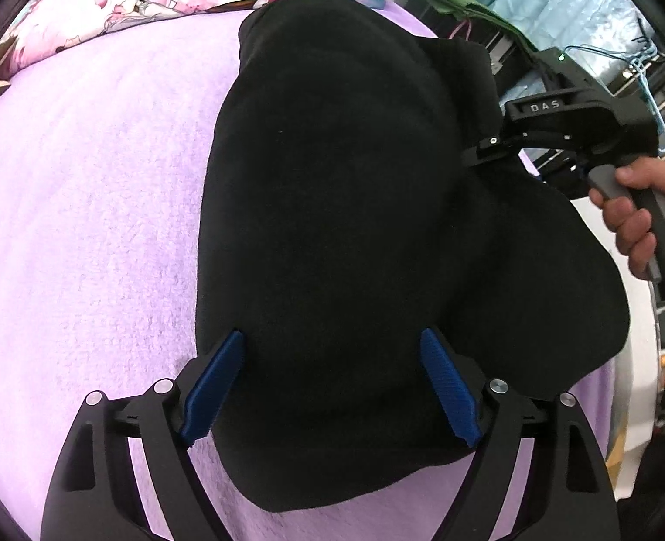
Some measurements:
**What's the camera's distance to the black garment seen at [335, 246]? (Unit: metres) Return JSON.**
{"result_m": 0.118}

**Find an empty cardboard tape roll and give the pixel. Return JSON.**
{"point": null}

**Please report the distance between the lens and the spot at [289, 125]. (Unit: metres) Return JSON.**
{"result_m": 0.119}

